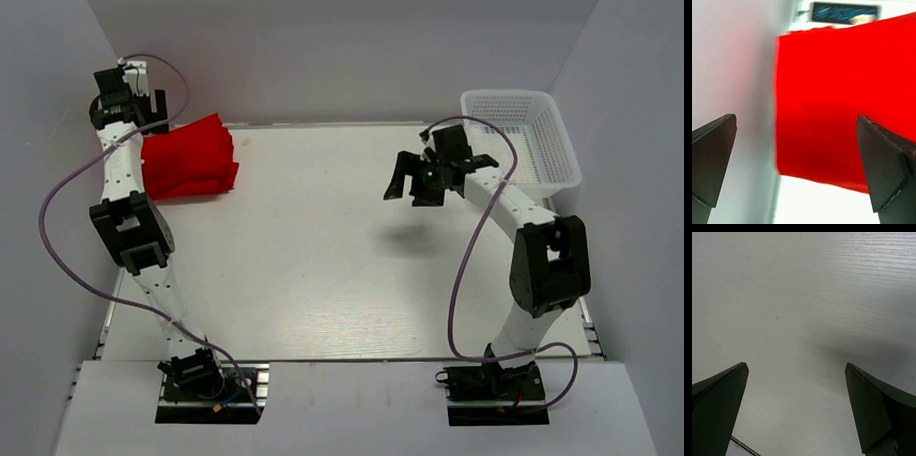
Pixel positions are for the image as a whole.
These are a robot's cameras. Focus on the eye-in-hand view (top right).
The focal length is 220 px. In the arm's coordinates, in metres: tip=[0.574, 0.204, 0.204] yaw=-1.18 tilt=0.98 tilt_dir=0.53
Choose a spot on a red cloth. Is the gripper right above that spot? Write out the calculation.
Red cloth: at (873, 99)
Spot straight below the gripper: (823, 116)
Error right in the picture ≈ 0.065 m
Error up in the picture ≈ 0.022 m
Picture right, in the arm's axes = (cos(yaw), sin(yaw)) = (cos(-1.18), sin(-1.18)) = (0.381, -0.925)
Picture up, in the arm's axes = (-sin(yaw), cos(yaw)) = (0.925, 0.381)
Move = error right × picture right + error up × picture up = 0.065 × (0.381, -0.925) + 0.022 × (0.925, 0.381) = (0.045, -0.052) m
Target = tip + move = (0.574, 0.204) + (0.045, -0.052) = (0.619, 0.152) m
Length of the move = √(0.045² + (-0.052)²) = 0.069 m
Lined up (within 0.02 m)? 0.069 ≥ 0.02, so no
